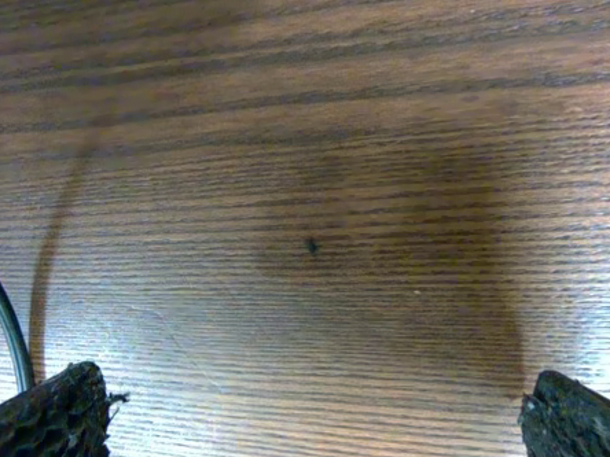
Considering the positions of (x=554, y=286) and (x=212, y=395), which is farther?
(x=212, y=395)

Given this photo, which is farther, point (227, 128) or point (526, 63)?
point (227, 128)

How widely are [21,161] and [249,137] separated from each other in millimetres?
78

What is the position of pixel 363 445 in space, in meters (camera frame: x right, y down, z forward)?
(0.016, 0.059, 0.120)

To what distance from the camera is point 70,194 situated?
0.138 metres

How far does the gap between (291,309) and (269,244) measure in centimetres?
1.8

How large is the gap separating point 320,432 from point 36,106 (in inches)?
5.04

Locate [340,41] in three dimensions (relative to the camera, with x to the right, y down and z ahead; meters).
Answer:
(0.009, -0.046, 0.108)

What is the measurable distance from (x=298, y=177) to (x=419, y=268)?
0.038 m

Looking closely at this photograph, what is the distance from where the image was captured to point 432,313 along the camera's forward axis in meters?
0.109

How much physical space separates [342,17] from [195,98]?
0.044 m

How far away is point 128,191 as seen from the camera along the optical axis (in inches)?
5.17

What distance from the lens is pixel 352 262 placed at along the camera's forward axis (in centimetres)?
11.4

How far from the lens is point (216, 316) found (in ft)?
0.420

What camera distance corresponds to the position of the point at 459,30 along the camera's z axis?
100 mm

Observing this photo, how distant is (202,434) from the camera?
13.5 cm

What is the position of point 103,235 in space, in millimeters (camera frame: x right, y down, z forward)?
(-60, 2, 136)

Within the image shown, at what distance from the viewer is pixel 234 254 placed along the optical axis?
0.124 metres

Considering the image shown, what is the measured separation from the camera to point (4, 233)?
148 mm

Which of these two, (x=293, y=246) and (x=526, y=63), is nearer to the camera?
(x=526, y=63)
